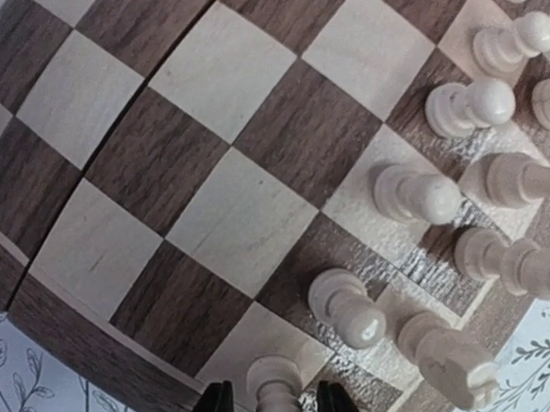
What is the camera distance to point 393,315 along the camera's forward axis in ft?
0.365

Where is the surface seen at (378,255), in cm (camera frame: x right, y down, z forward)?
(2.9, 1.4, 10.9)

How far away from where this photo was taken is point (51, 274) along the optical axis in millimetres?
100

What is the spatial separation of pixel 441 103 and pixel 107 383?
0.417 feet

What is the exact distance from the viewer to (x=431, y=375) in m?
0.092

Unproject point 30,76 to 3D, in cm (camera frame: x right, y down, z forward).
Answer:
(-7.1, -3.7, 9.5)

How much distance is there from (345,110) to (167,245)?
6.1 centimetres

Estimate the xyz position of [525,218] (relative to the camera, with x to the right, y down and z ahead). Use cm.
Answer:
(8.3, 0.4, 11.4)

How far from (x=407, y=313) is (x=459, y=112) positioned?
60 millimetres

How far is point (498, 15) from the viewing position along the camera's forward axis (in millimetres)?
107

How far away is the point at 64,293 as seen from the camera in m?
0.101

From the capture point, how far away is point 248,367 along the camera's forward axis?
4.26 inches

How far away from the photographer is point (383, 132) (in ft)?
0.348

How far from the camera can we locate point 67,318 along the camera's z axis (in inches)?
4.01

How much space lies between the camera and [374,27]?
103mm

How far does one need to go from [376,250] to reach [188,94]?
0.067 metres

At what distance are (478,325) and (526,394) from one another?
0.081 m
